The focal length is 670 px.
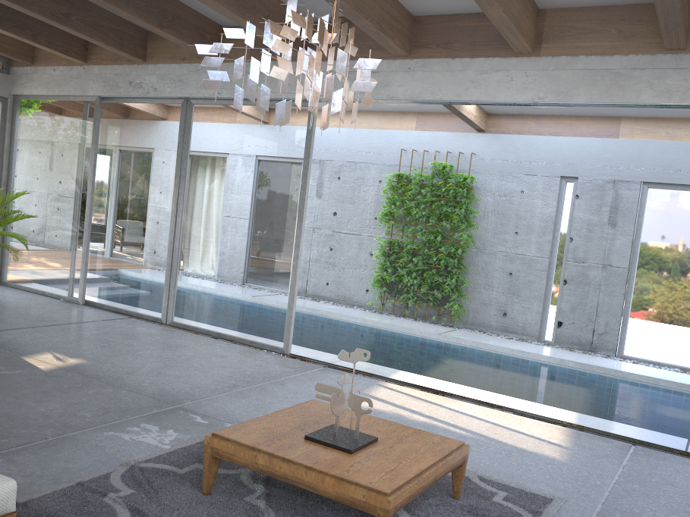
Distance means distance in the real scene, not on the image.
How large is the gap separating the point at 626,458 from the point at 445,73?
11.9 feet

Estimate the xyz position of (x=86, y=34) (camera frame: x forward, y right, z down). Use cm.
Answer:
(740, -284, -246)

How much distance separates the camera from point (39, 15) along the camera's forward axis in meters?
6.91

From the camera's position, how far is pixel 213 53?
9.52 feet

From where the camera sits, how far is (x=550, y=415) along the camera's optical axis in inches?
239

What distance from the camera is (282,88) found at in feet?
9.26

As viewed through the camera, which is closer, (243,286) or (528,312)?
(243,286)

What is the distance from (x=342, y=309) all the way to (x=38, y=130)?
5278 millimetres

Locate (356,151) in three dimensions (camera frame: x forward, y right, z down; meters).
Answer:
(11.61, 0.20, -1.85)

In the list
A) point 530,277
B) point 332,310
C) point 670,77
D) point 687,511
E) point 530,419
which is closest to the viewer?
point 687,511

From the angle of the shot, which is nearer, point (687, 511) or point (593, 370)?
point (687, 511)

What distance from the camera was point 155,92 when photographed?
8.11 meters

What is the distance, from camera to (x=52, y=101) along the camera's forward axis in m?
9.17

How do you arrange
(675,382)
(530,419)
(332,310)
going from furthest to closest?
1. (332,310)
2. (675,382)
3. (530,419)

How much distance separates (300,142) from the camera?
7.22 metres

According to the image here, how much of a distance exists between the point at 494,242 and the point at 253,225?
437 centimetres

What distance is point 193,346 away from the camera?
7189mm

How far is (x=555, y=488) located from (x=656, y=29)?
3.60 metres

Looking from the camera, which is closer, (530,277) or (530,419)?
(530,419)

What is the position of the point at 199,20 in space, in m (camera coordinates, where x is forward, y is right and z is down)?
(7.21, -1.56, -2.55)

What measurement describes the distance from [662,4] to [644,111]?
5.03 metres

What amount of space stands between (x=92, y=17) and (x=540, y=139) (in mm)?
6313

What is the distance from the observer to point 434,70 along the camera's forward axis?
20.6 feet
